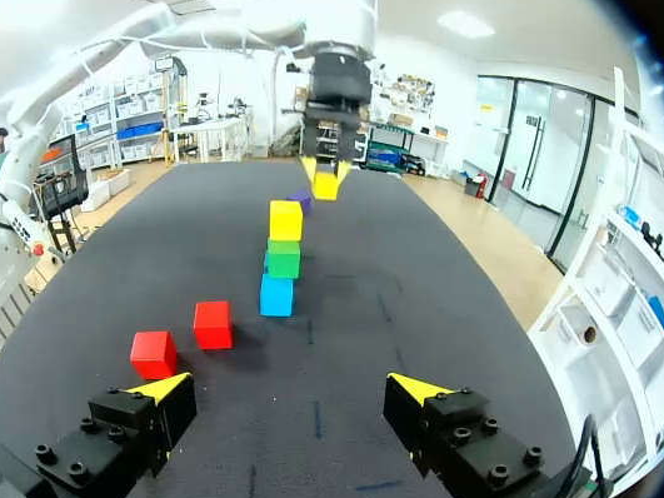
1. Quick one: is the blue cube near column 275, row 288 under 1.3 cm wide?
no
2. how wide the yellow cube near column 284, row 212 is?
around 3.0 cm
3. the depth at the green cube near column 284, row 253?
around 24.1 cm
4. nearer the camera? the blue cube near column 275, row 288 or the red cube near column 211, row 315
the red cube
